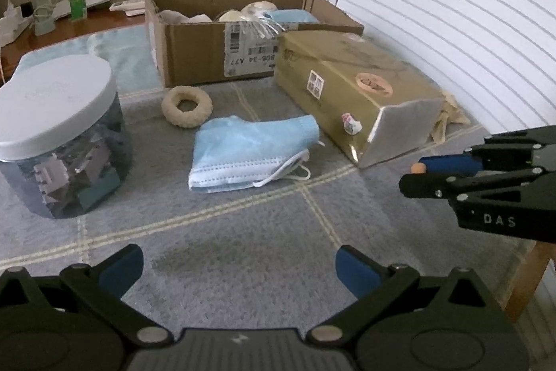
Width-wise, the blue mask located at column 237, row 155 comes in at 41 mm.
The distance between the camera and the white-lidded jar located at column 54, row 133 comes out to 128 mm.
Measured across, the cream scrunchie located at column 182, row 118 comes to 42 mm.
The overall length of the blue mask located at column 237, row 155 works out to 74 mm.
